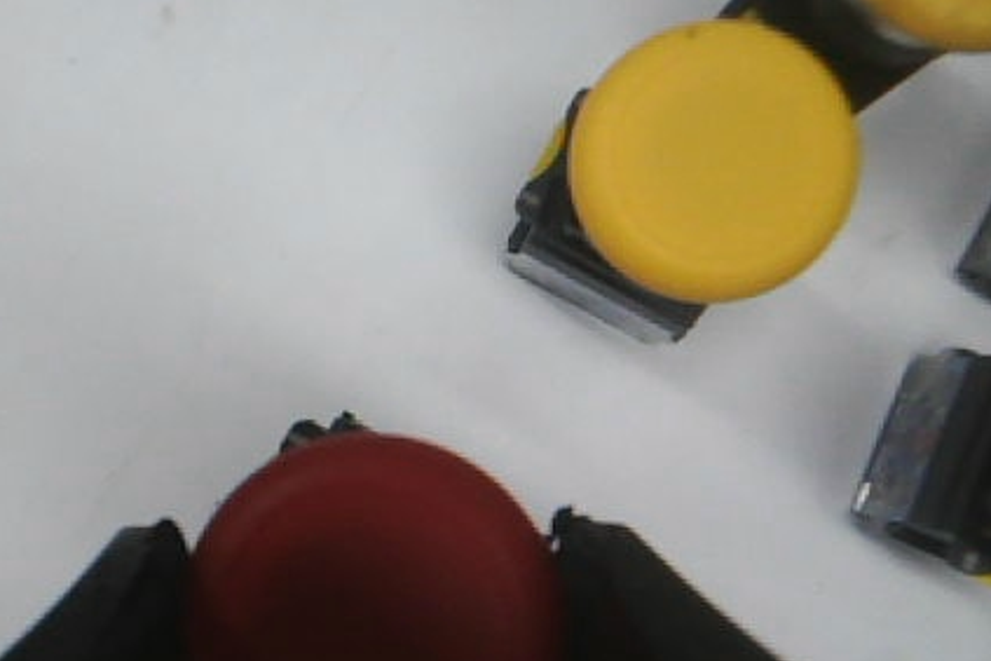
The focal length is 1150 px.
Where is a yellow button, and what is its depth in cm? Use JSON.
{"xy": [715, 139], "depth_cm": 15.6}
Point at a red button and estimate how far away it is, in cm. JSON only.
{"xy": [376, 615], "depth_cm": 11.1}
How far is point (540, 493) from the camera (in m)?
0.228
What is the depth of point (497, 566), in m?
0.113
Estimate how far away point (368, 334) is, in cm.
23.1
